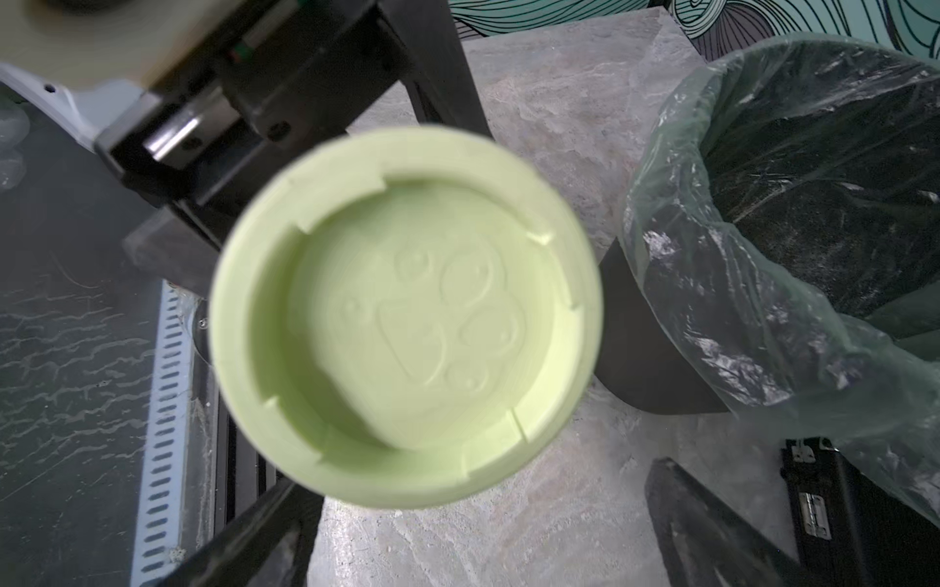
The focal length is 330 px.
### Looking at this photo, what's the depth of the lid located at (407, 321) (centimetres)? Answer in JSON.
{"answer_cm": 7.2}

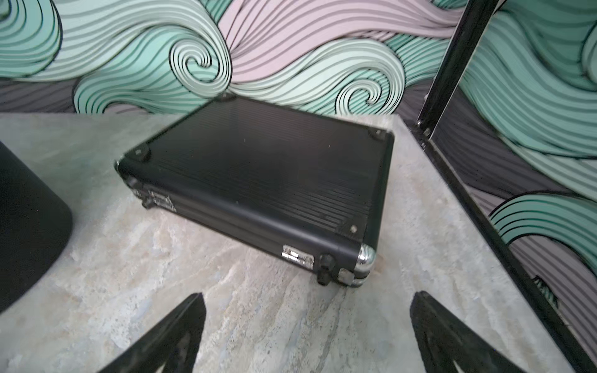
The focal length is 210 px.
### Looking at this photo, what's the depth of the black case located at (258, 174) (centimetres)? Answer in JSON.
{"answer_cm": 23.5}

